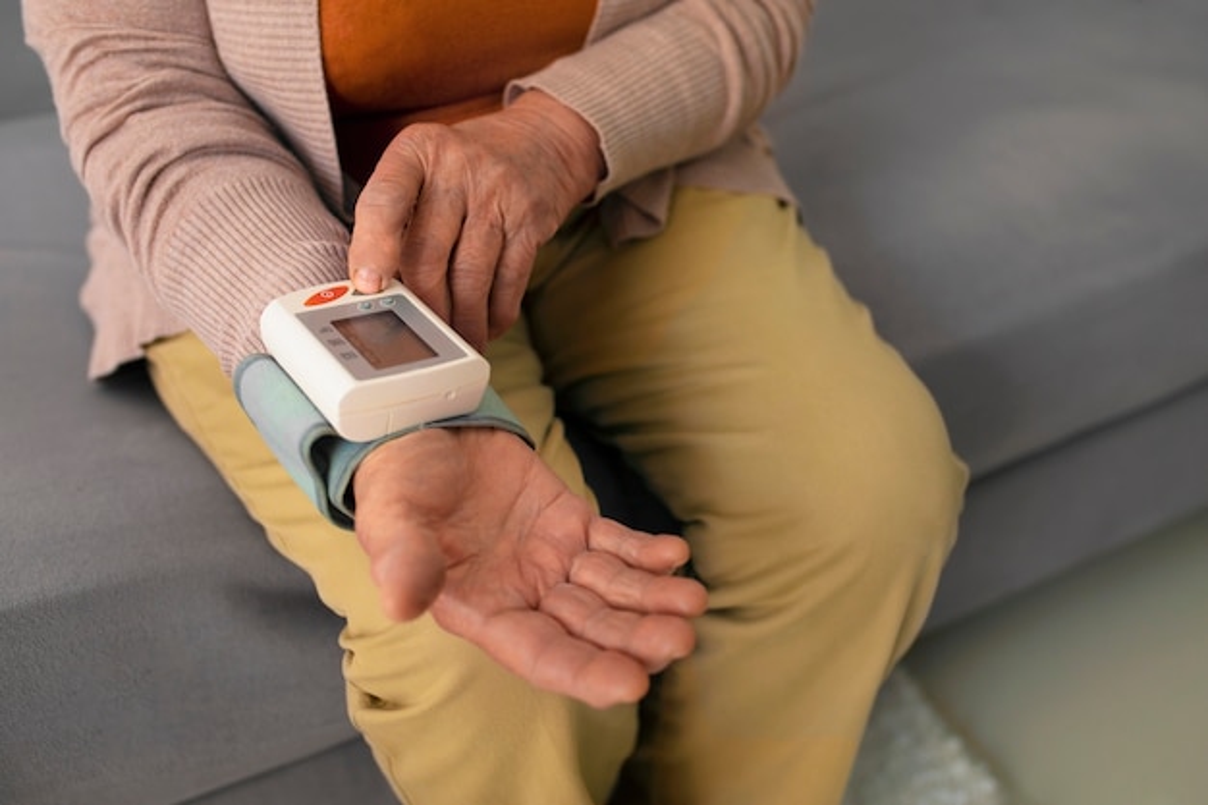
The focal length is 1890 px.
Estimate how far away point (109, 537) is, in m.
0.759
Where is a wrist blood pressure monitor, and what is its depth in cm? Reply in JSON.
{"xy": [373, 358], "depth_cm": 64.5}
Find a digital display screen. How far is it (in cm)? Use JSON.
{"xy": [384, 340], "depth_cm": 65.5}
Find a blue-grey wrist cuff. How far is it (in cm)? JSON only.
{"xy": [323, 443], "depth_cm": 65.1}
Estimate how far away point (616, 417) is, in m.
0.833
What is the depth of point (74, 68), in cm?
75.7
